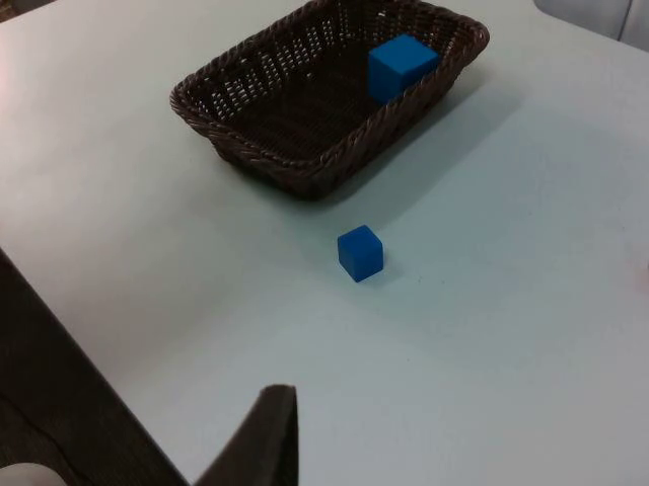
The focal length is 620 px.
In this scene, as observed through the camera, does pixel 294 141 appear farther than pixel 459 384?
Yes

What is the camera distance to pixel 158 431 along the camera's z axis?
0.425 metres

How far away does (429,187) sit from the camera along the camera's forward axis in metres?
0.574

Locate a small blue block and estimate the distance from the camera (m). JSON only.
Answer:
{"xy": [360, 252], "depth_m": 0.486}

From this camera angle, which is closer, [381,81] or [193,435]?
[193,435]

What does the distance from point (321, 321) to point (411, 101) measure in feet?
0.742

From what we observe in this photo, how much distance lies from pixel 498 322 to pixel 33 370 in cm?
117.4

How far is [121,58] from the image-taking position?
75.6 centimetres

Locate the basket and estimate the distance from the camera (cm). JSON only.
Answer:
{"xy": [303, 178], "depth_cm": 50.6}

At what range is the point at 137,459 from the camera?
1.202 meters

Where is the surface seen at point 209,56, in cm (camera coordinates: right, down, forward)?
(-13.7, -24.7, 75.0)

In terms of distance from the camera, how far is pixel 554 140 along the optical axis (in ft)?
2.000

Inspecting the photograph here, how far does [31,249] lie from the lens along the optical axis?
21.61 inches

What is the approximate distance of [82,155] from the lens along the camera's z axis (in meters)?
0.634

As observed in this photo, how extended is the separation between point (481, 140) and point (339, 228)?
18.3 cm

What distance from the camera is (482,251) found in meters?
0.518

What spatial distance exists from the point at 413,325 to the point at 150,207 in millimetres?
272

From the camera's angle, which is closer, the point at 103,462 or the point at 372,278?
the point at 372,278

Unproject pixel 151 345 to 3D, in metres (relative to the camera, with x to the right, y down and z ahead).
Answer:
(-0.131, 0.065, 0.473)
